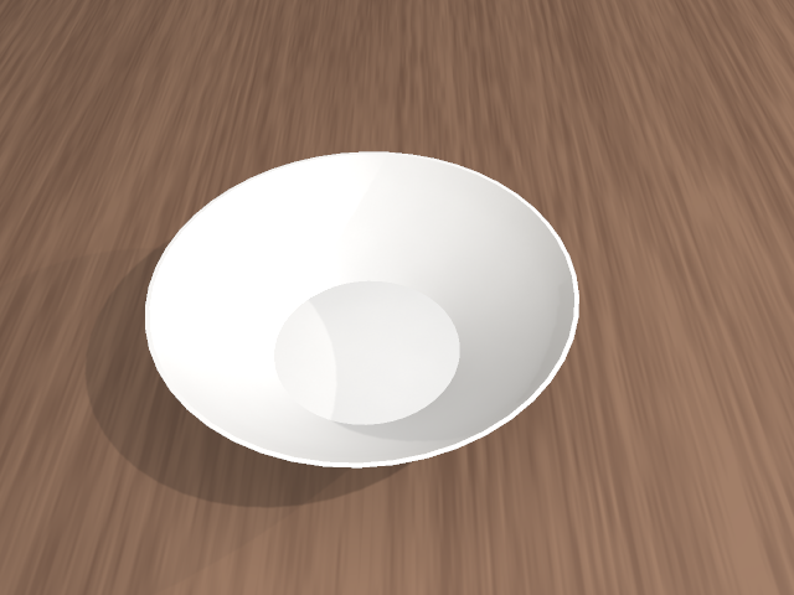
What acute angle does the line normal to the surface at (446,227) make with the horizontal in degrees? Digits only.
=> 47
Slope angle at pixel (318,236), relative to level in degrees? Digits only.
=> 41
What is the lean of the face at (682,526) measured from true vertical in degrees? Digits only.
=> 90
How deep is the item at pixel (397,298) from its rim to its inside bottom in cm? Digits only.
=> 3.5
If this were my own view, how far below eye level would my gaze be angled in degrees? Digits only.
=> 47
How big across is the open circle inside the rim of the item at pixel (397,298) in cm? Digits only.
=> 14.1
